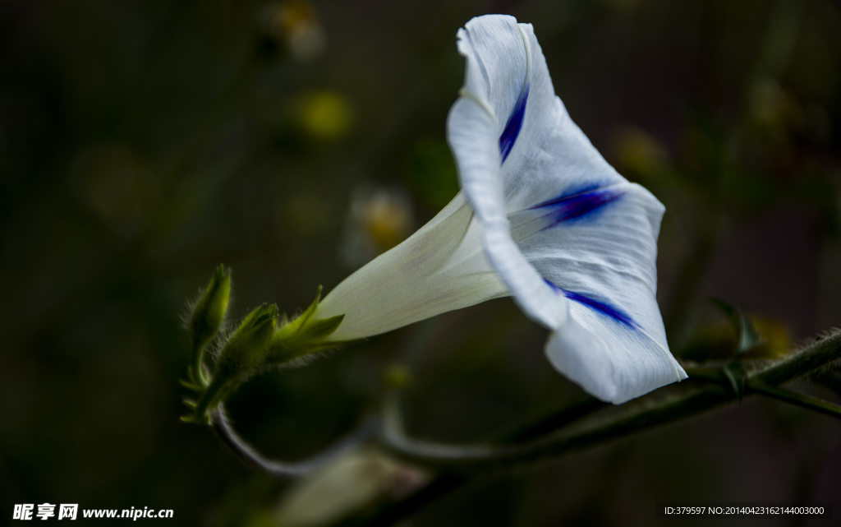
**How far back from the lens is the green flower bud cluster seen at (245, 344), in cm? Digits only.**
11.0

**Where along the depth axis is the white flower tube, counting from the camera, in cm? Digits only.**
12.3

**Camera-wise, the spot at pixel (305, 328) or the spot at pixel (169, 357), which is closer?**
spot at pixel (305, 328)

